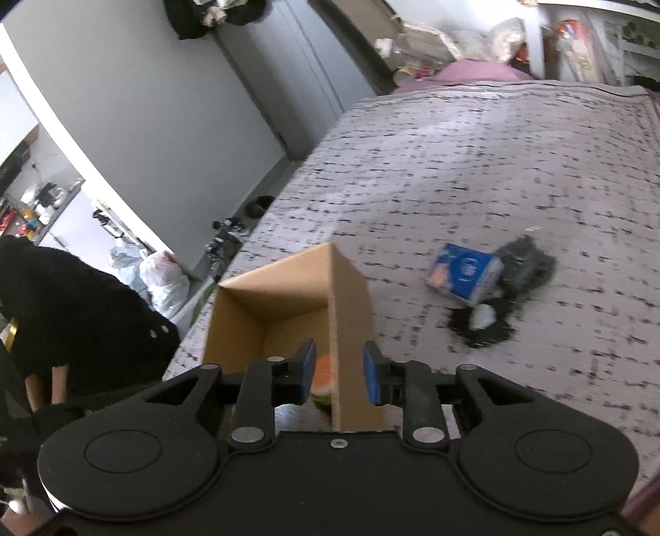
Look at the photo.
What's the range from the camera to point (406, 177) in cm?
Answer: 45.2 cm
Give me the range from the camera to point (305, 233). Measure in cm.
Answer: 47.3 cm
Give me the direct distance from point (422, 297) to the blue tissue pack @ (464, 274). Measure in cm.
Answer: 5.9 cm
